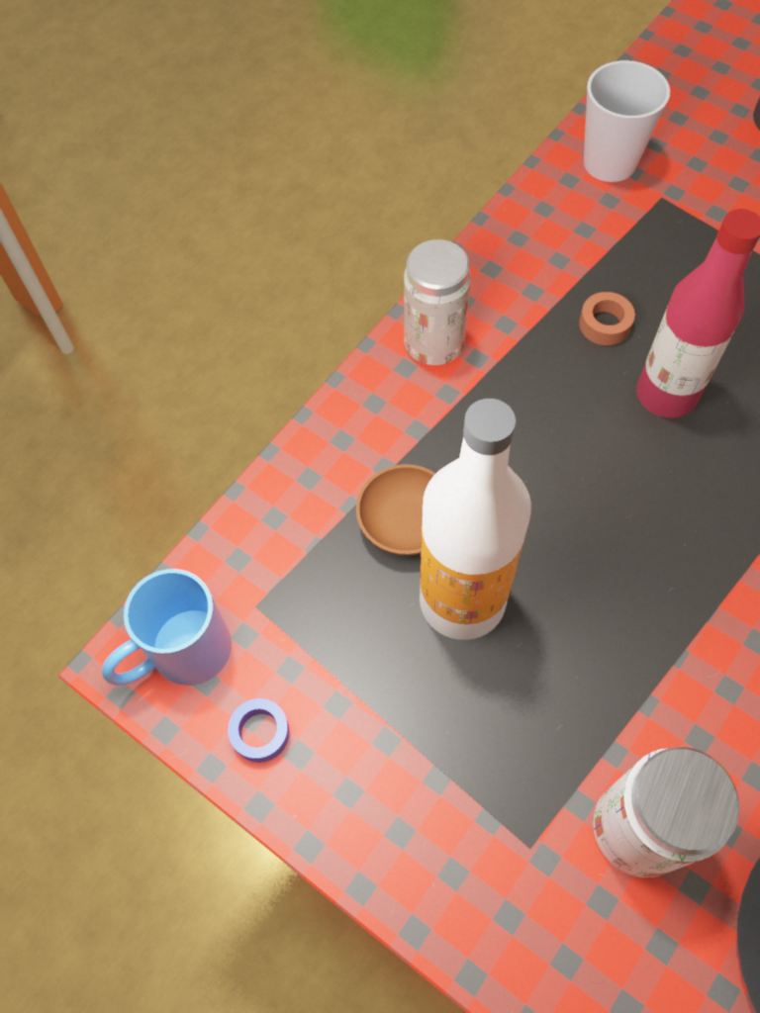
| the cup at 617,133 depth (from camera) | 976 millimetres |
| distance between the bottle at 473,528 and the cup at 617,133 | 556 millimetres |
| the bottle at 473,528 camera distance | 636 millimetres |
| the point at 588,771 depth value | 767 millimetres |
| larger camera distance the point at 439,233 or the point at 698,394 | The point at 439,233 |
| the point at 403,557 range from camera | 853 millimetres |
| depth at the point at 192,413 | 1992 millimetres |
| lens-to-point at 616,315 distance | 964 millimetres |
